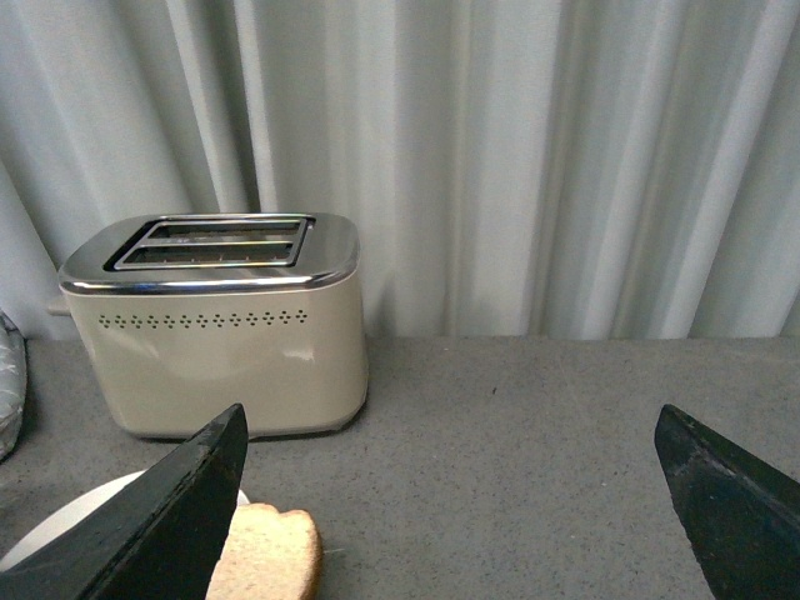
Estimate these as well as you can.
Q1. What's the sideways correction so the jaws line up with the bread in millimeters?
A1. Left 91 mm.

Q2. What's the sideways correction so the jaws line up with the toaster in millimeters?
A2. Left 157 mm.

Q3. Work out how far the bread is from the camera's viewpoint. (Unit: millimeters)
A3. Approx. 312 mm.

